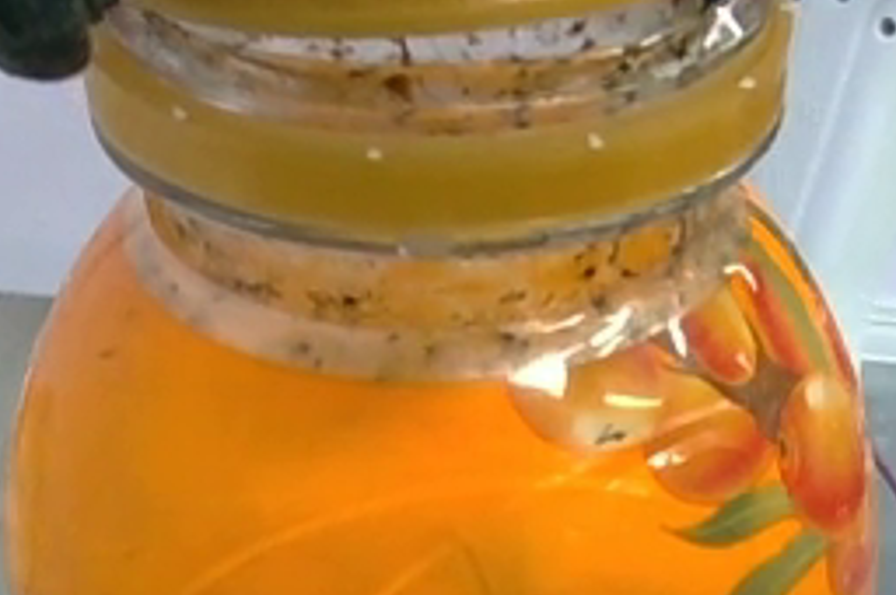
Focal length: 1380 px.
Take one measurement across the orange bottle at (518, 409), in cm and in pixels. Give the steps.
Actual size ≈ 5.4 cm
Endpoints: (26, 409), (859, 409)
Size in the image = 859 - 26 = 833 px
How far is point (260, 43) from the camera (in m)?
0.06
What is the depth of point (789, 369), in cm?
8.3
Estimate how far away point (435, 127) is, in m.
0.06
